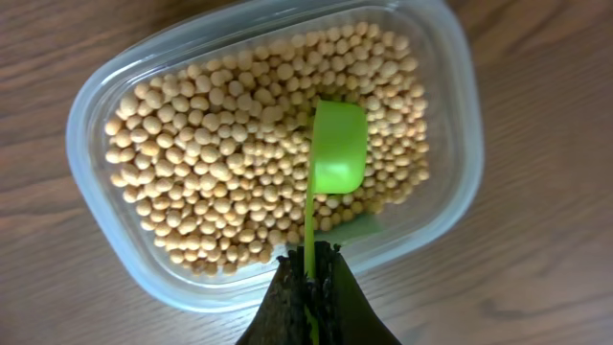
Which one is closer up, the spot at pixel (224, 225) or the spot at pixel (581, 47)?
Closer: the spot at pixel (224, 225)

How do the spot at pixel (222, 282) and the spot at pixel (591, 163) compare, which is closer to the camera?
The spot at pixel (222, 282) is nearer.

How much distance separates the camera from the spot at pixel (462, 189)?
Its depth is about 137 millimetres.

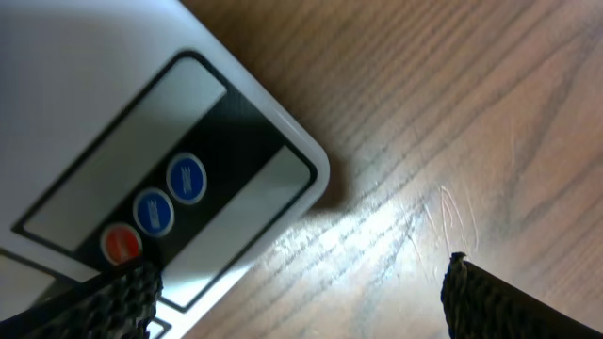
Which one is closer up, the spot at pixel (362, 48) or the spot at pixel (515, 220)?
Closer: the spot at pixel (362, 48)

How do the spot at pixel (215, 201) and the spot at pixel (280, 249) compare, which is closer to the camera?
The spot at pixel (215, 201) is nearer.

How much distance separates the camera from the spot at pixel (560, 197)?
Its depth is about 152 millimetres.

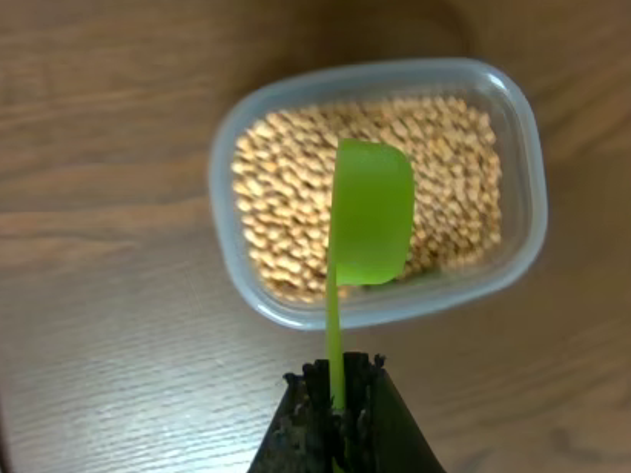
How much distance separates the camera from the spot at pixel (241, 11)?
Its depth is about 293 millimetres.

